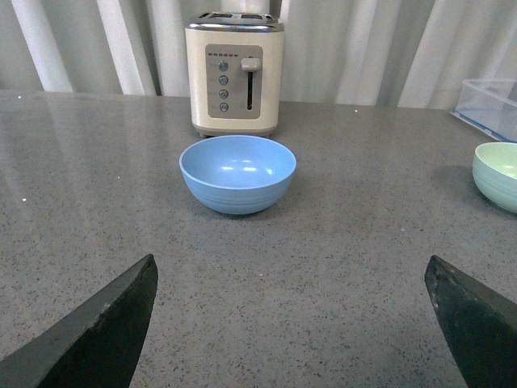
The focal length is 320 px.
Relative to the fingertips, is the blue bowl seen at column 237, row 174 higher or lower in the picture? In the picture, the blue bowl seen at column 237, row 174 appears higher than the fingertips.
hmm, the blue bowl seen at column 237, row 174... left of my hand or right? To reach the blue bowl seen at column 237, row 174, the hand has to go left.
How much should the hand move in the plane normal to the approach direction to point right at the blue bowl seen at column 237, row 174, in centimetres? The alignment correction needed for the blue bowl seen at column 237, row 174 in the end effector's frame is 3.6 cm left and 12.5 cm down.
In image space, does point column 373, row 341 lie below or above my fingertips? In the photo, point column 373, row 341 is below the fingertips.
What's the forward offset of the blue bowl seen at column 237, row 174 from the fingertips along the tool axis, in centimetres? Moving straight along its axis, the tool tip reaches the level of the blue bowl seen at column 237, row 174 after 32.7 cm.
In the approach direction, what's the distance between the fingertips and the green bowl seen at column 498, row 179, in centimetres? Looking down the gripper's axis, the fingertips are behind the green bowl seen at column 498, row 179 by 27.4 cm.
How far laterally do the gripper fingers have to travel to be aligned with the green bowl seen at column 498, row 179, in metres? Measured left/right from the fingertips, the green bowl seen at column 498, row 179 sits 0.287 m right.
